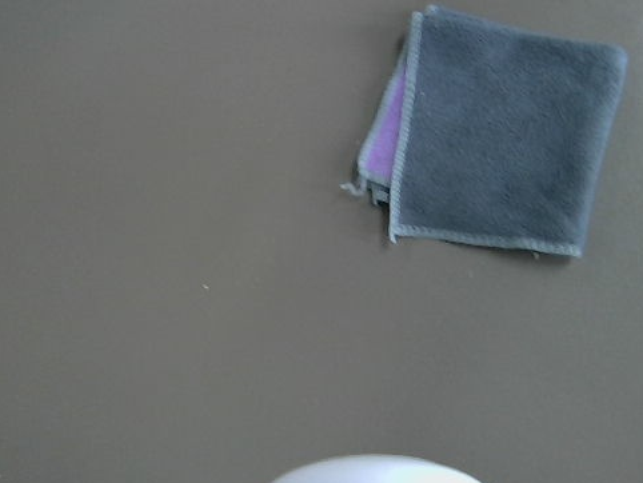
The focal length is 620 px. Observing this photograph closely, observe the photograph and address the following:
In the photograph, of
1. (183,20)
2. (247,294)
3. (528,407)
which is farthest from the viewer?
(183,20)

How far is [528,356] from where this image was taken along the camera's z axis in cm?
33.6

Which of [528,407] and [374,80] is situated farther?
[374,80]

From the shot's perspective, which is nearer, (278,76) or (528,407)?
(528,407)

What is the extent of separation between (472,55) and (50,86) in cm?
27.3

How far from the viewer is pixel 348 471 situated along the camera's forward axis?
5.30 inches

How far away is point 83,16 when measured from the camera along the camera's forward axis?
412mm

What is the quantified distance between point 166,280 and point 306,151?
0.12 metres

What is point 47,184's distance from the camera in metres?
0.40

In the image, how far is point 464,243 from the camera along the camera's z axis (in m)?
0.34

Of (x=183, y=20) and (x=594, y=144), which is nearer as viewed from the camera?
(x=594, y=144)

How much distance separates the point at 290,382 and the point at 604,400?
0.17 metres

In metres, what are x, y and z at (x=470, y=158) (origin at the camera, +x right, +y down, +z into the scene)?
(0.084, -0.047, 0.348)

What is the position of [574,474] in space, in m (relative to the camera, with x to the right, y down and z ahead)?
(0.132, 0.121, 0.324)

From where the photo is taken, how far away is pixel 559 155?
0.34 m

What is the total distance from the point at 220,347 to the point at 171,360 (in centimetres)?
3.1

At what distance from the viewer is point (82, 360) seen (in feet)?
1.23

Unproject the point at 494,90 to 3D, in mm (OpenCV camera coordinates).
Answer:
(98, -86, 351)

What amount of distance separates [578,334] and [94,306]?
0.28 metres

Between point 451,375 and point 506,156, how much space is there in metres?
0.12

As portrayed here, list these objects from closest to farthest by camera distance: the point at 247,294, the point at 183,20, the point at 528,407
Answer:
the point at 528,407, the point at 247,294, the point at 183,20

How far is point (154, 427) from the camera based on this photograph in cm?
36.1

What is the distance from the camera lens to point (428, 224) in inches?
13.70
